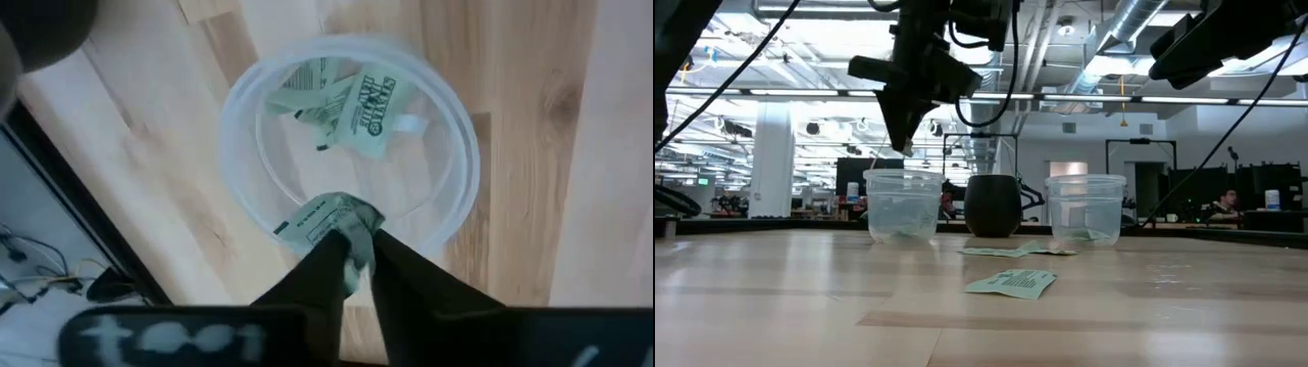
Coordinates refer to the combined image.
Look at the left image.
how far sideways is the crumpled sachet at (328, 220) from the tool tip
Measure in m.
left 0.010
